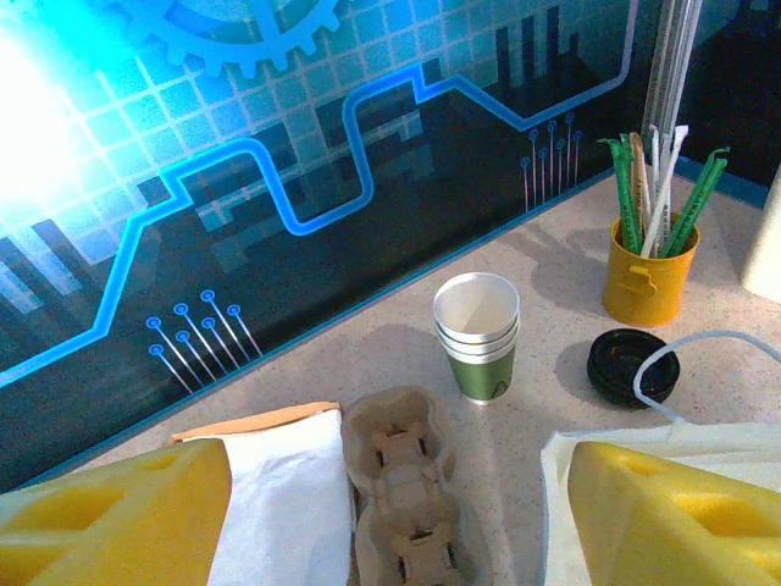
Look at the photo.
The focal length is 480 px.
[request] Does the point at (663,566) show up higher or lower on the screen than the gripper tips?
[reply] The point at (663,566) is lower in the photo.
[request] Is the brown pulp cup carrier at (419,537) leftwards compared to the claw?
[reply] no
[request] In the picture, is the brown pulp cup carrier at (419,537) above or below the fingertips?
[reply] The brown pulp cup carrier at (419,537) appears below the fingertips in the picture.
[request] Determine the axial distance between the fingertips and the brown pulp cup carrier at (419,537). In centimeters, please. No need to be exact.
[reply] Something like 22cm.
